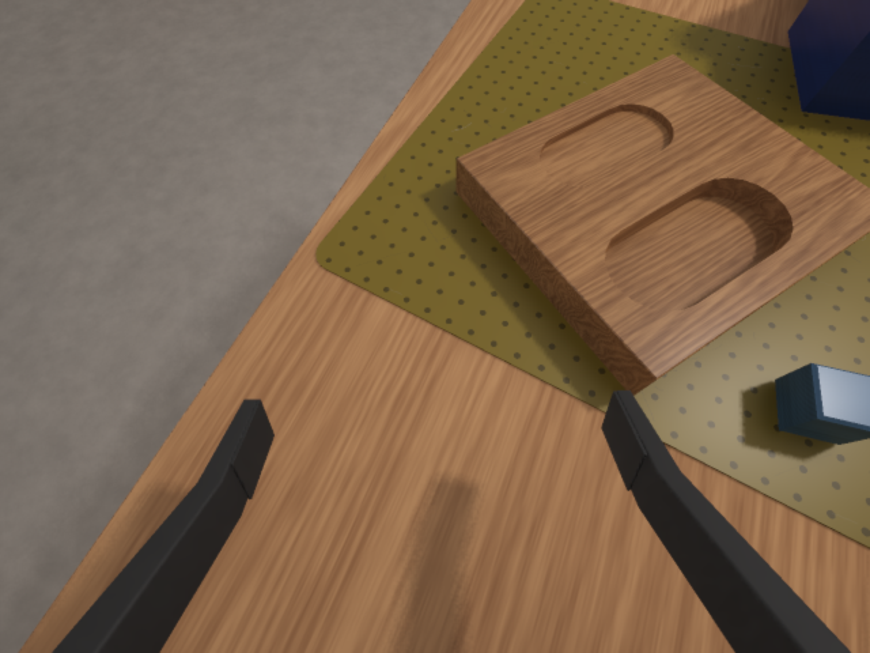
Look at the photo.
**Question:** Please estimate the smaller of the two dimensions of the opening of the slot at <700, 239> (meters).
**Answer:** 0.05

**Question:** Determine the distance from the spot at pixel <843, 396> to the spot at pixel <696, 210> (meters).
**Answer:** 0.11

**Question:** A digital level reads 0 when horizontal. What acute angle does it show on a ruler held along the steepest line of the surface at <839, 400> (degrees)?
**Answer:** 0

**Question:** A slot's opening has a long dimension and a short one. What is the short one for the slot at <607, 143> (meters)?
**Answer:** 0.04

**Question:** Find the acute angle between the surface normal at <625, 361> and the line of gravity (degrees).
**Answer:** 90

